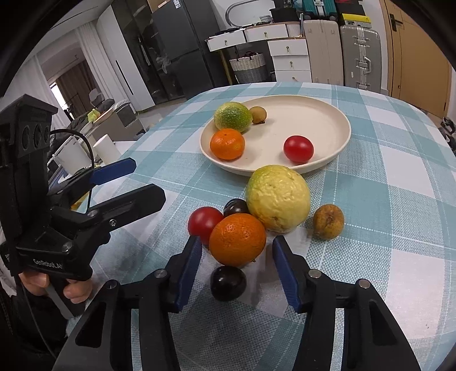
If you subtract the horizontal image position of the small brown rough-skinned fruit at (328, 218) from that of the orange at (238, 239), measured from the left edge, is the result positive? No
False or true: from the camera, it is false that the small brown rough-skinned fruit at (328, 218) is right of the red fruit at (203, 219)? False
